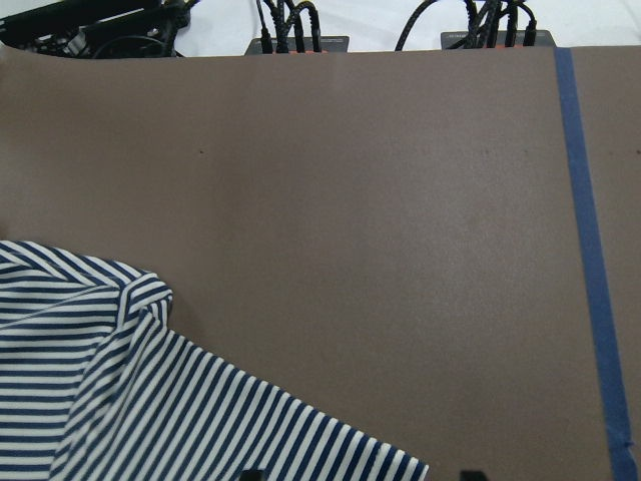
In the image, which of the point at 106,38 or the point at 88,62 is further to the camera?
the point at 106,38

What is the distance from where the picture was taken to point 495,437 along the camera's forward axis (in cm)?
20.0

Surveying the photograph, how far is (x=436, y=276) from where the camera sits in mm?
234

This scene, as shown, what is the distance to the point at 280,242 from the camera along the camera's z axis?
9.91 inches

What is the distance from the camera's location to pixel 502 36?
0.380 metres

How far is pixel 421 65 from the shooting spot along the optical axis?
0.962 ft

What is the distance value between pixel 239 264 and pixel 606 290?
0.183 m

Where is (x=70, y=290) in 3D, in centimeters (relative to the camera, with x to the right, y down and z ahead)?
(-13.7, 2.8, 25.3)

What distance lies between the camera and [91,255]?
0.863ft

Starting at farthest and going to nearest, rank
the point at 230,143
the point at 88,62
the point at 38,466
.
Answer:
the point at 88,62, the point at 230,143, the point at 38,466

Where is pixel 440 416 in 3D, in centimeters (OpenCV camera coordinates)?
(5.3, 7.9, 20.6)

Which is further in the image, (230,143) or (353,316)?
(230,143)

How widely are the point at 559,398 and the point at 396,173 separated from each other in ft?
0.449

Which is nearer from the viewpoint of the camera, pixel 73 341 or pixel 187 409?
pixel 187 409

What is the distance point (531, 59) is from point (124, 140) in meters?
0.259

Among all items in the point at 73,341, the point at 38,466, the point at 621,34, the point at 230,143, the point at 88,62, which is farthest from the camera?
the point at 621,34

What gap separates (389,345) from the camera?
0.222 meters

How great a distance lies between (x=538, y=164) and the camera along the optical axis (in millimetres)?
254

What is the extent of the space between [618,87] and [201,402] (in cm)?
28.9

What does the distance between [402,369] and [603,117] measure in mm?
184

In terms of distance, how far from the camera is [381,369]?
218 millimetres

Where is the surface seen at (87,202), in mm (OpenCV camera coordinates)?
(-140, -22, 278)

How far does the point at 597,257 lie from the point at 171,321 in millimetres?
218
